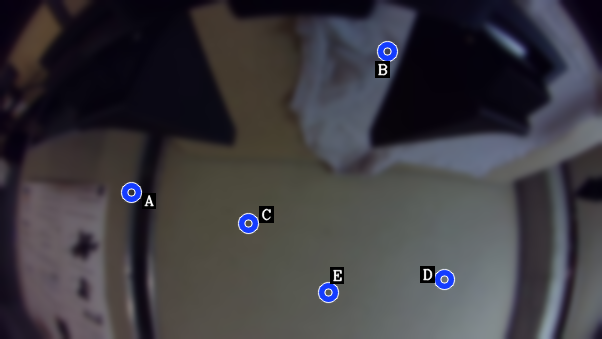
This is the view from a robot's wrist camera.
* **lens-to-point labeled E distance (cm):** 53
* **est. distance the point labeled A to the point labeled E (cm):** 64
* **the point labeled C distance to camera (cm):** 54
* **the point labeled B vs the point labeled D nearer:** point labeled B
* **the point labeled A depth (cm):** 50
